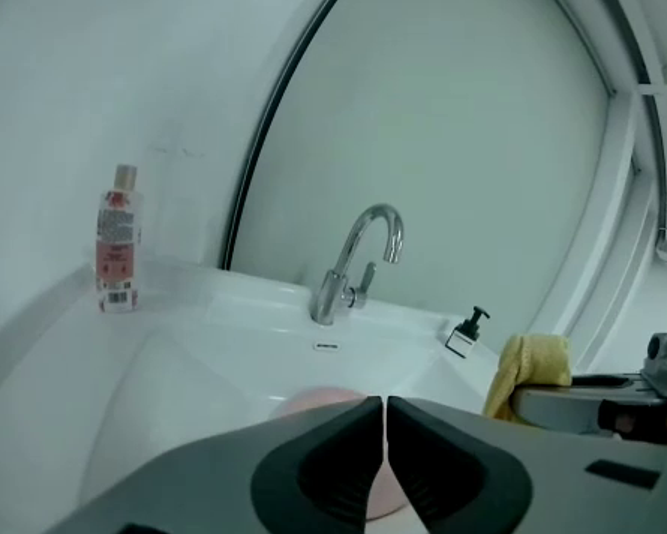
Question: Depth estimate for pixel (523,102), please. (in millimeters) Leave out the unit.
Answer: 588

Question: Depth estimate for pixel (415,206), please. (in millimeters) Leave out the unit.
Answer: 654

Question: Depth estimate for pixel (517,195), please. (in millimeters) Leave out the unit.
Answer: 720

